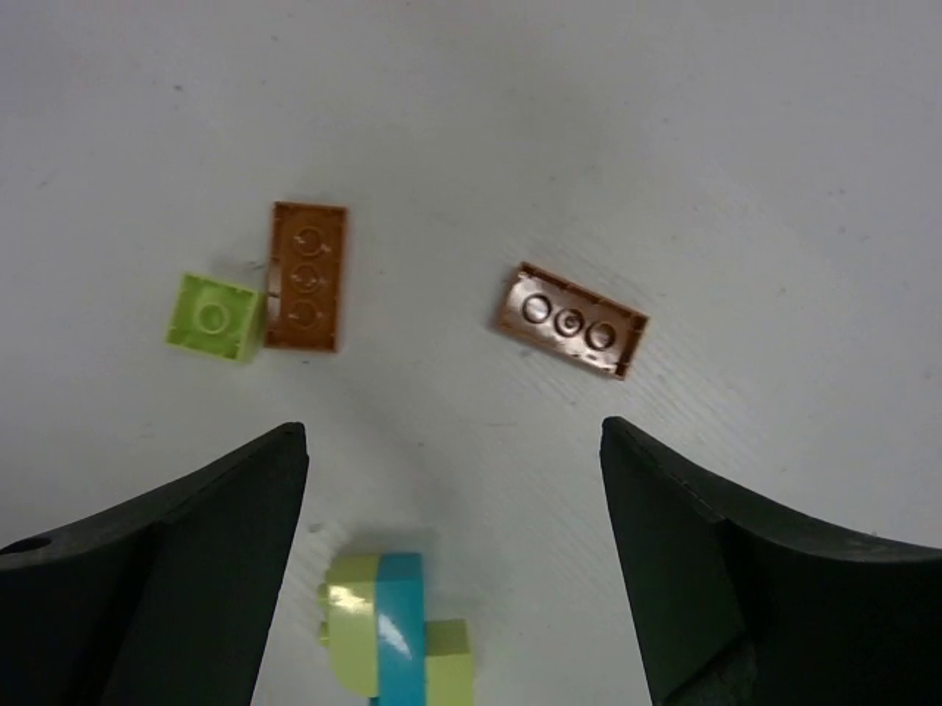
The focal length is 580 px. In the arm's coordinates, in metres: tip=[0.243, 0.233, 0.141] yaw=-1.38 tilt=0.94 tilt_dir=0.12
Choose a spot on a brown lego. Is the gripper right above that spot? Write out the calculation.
Brown lego: at (548, 309)
Going straight down, the gripper lands at: (439, 416)
Offset right in the picture ≈ 0.049 m
Offset up in the picture ≈ 0.049 m
Picture right, in the arm's axes = (cos(yaw), sin(yaw)) = (cos(-1.38), sin(-1.38)) = (0.190, -0.982)
Picture up, in the arm's axes = (-sin(yaw), cos(yaw)) = (0.982, 0.190)
Move = offset right · picture right + offset up · picture up = 0.049 · (0.190, -0.982) + 0.049 · (0.982, 0.190) = (0.057, -0.039) m
Goal = tip + move = (0.243, 0.233) + (0.057, -0.039) = (0.300, 0.194) m
Length of the move = √(0.057² + (-0.039)²) = 0.069 m
Lined up (within 0.02 m)? 0.069 ≥ 0.02, so no
